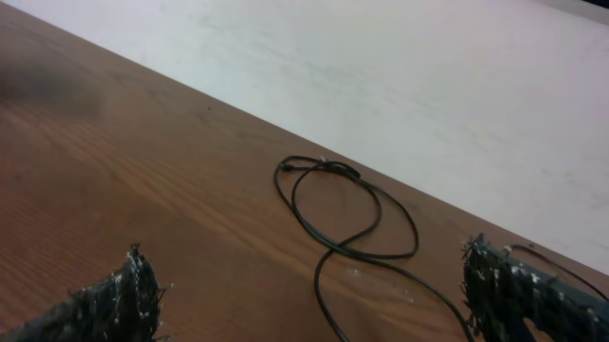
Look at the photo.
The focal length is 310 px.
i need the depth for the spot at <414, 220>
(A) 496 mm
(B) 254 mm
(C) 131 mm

(A)

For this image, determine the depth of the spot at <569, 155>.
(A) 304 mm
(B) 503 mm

(B)

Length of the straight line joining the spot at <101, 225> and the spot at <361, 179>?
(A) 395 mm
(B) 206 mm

(A)

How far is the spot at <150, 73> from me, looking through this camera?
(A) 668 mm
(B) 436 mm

(A)

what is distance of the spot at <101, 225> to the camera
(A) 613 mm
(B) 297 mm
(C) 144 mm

(B)

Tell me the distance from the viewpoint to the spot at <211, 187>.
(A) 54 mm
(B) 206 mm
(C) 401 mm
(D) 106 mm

(C)

